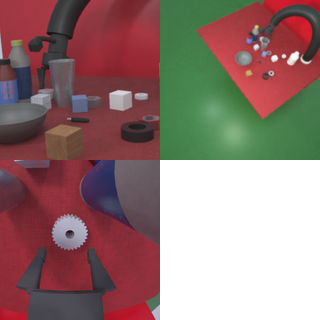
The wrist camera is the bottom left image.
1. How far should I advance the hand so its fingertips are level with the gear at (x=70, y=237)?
0.008 metres
